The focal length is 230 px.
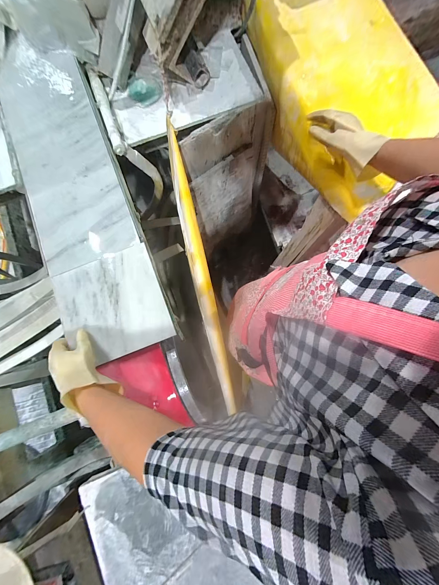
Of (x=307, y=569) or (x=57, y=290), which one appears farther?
(x=57, y=290)

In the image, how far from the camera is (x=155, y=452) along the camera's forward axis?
8.96 inches

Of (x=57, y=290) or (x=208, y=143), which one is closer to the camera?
(x=57, y=290)

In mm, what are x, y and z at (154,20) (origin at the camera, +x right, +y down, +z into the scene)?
(-129, -534, 466)

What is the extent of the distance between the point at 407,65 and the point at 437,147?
403mm

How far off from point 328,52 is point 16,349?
121.0 cm

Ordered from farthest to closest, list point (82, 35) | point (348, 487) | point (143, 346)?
point (82, 35)
point (143, 346)
point (348, 487)

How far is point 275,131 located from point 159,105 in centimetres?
34.7

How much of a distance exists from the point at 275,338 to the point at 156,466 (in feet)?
0.609

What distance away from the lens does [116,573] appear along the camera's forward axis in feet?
1.490

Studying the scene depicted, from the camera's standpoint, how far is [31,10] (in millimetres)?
528

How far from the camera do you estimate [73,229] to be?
0.496 metres

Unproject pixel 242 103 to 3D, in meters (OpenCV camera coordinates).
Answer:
(0.062, -0.523, 0.658)

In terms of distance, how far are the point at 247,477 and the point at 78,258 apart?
49.1 centimetres

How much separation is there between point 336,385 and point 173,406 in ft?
1.225

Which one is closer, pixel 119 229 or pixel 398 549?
pixel 398 549

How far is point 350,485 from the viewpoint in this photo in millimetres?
120

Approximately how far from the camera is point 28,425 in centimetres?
56.2

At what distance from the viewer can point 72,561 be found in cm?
50.2

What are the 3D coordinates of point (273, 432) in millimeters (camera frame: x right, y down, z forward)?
(44, 117, 194)

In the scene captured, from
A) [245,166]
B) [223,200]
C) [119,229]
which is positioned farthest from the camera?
[223,200]

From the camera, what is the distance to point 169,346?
47.5cm

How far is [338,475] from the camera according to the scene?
13.4 cm
